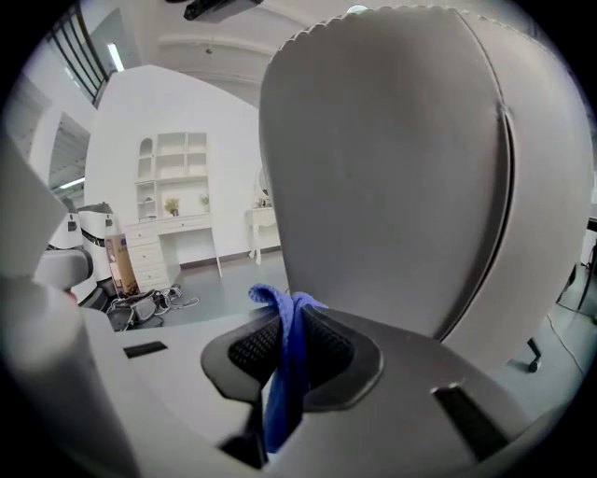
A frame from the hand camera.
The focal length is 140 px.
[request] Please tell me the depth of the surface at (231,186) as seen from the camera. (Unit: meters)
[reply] The depth is 1.953 m.
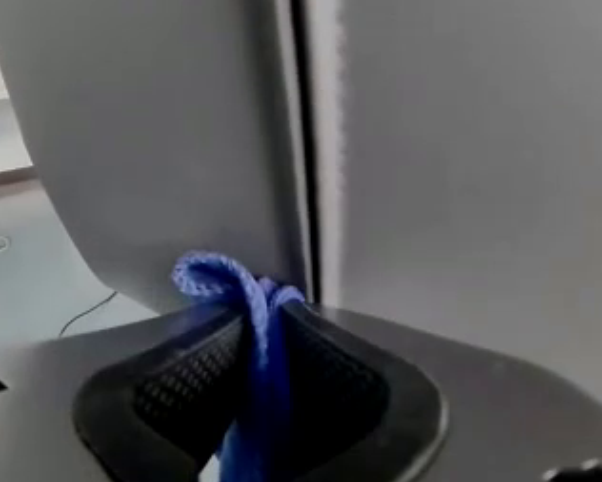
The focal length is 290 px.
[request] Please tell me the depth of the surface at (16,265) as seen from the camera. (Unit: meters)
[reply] The depth is 0.810 m.
